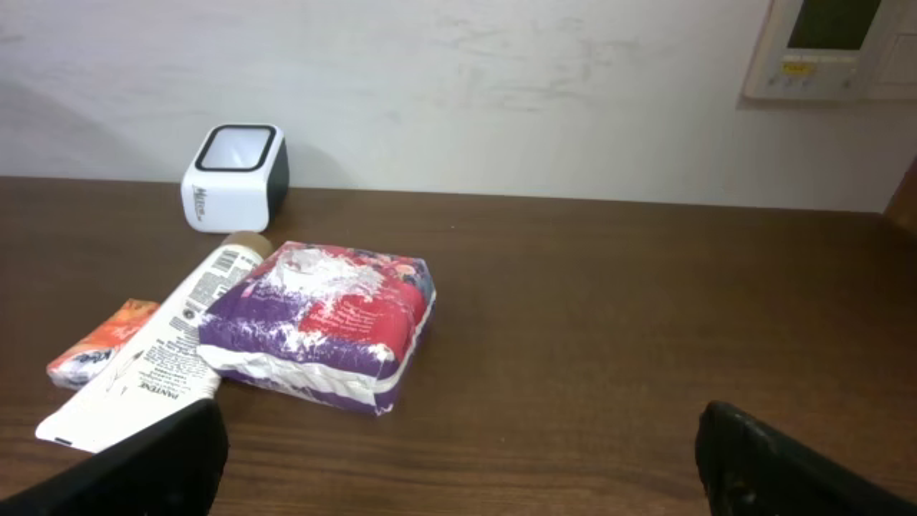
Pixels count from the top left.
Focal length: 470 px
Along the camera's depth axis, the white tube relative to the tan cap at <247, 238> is closer.
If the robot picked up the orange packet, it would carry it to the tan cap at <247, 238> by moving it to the right in the frame.
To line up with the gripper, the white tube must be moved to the right in this image.
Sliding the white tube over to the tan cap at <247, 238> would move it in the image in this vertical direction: up.
